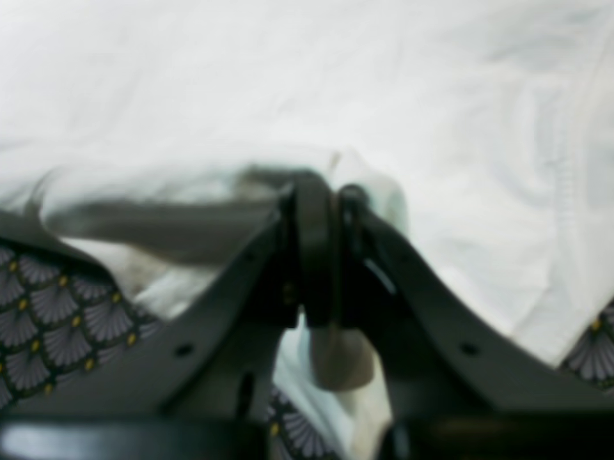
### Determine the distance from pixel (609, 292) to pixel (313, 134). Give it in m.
It's about 0.170 m.

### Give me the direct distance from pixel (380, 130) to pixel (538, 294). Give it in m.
Close to 0.119 m.

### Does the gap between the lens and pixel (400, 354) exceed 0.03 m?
Yes.

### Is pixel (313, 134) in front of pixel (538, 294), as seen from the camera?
No.

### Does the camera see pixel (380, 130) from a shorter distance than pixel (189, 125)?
Yes.

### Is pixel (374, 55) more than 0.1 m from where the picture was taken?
Yes.

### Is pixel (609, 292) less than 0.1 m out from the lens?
No.

